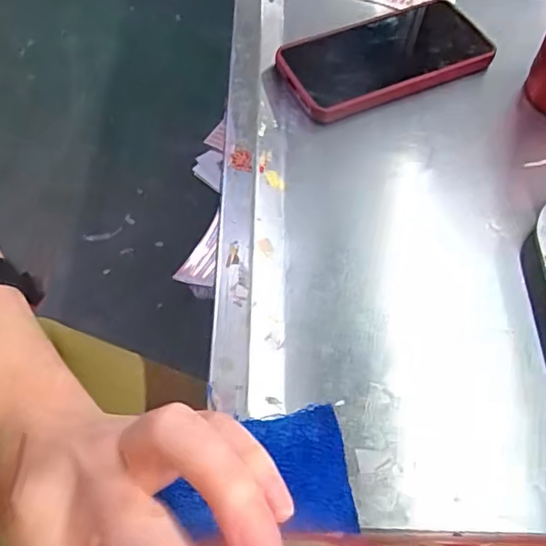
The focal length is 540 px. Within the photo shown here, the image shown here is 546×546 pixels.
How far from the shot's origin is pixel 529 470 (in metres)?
0.291

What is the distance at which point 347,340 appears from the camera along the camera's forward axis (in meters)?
0.333

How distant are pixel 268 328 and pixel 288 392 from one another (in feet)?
0.133

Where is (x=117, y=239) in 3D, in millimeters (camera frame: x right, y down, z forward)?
(-350, -75, 1212)

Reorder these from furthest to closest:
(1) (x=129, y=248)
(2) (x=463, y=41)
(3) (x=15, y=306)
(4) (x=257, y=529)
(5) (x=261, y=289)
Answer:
(1) (x=129, y=248)
(2) (x=463, y=41)
(5) (x=261, y=289)
(3) (x=15, y=306)
(4) (x=257, y=529)

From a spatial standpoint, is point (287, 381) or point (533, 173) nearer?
point (287, 381)

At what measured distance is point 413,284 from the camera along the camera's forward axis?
0.356m

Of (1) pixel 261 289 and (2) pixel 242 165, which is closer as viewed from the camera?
(1) pixel 261 289

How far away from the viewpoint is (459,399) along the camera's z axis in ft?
1.032

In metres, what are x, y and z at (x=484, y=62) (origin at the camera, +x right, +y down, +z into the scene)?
(0.174, -0.172, 0.455)

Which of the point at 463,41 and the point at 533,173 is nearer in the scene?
the point at 533,173

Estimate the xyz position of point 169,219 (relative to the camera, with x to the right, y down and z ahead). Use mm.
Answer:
(-242, -125, 1268)

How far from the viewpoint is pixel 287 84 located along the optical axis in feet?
1.419

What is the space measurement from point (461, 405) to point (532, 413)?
38 mm

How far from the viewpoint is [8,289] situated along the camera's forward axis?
28.8 cm

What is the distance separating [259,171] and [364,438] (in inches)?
7.82

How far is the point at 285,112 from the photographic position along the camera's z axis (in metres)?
0.430

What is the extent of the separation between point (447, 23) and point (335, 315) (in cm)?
29.1

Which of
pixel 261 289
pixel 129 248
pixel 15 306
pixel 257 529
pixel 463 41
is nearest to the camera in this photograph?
pixel 257 529

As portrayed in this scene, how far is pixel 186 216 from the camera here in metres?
1.240

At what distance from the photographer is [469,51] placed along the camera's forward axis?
1.495ft

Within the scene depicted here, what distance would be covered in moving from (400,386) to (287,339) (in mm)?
72

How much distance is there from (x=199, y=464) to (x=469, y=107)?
1.259ft
